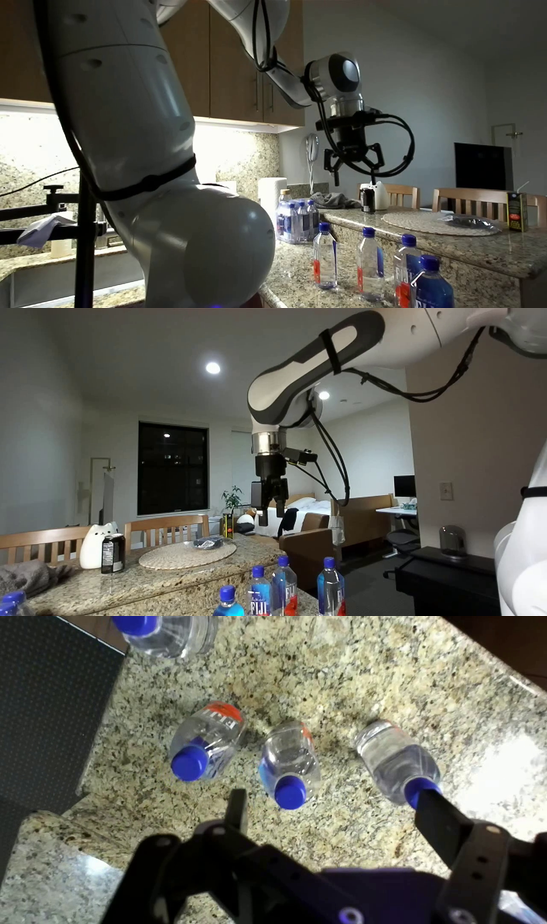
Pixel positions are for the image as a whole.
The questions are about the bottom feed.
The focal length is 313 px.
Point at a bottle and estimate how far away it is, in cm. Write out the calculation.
Pixel: (218, 731)
Endpoints: (180, 725), (231, 758)
Size in pixels = √((231 - 180)² + (758 - 725)²) = 61 px
Real size ≈ 6.4 cm
Depth = focal length · real size / size in pixels = 313 · 6.4 / 61 = 32.8 cm
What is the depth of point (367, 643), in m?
0.41
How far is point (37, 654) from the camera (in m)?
1.27
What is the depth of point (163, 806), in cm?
51.4
